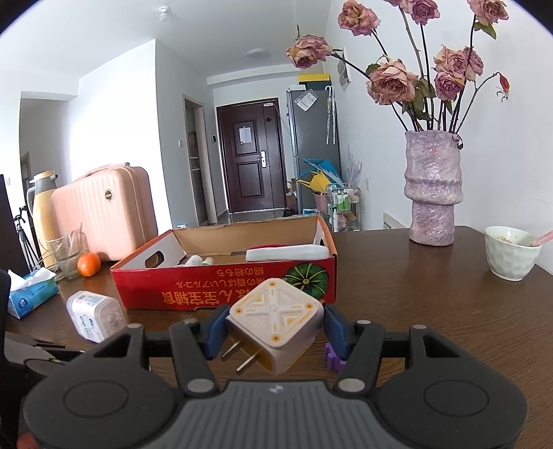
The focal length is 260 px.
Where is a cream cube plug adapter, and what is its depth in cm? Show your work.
Location: (274, 319)
Endpoints: (238, 300), (299, 356)
Size in pixels = sqrt((299 - 238)^2 + (356 - 300)^2) = 83 px
True size: about 4.2 cm
Depth = focal length * true size / size in pixels = 260 * 4.2 / 83 = 13.2 cm
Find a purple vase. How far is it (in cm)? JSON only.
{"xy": [433, 188], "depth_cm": 43.1}
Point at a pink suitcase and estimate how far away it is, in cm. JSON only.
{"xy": [103, 211], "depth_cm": 51.9}
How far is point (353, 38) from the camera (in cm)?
133.8
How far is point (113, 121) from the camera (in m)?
2.377
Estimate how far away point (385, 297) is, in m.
0.327
